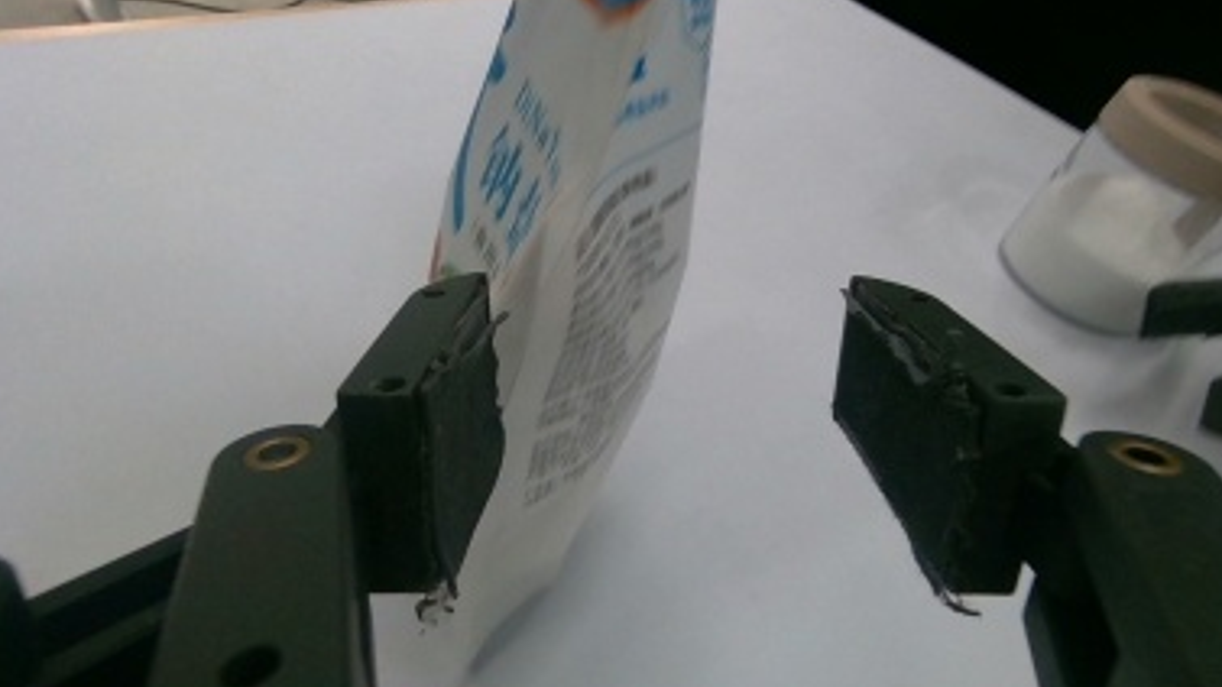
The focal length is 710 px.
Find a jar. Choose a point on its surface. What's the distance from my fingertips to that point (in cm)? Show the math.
Where the fingertips would meet: at (653, 316), depth ~ 10.8 cm
Jar: at (1181, 166), depth ~ 28.2 cm
Forward = object depth - fingertip depth = 28.2 - 10.8 = 17.4 cm
Right of the fingertips ~ 22.1 cm
Down from the fingertips ~ -6.8 cm
Total distance = sqrt(forward**2 + right**2 + down**2) = sqrt(17.4**2 + 22.1**2 + (-6.8)**2) = 28.9 cm
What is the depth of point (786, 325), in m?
0.285
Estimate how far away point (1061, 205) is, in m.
0.326
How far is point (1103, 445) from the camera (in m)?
0.073
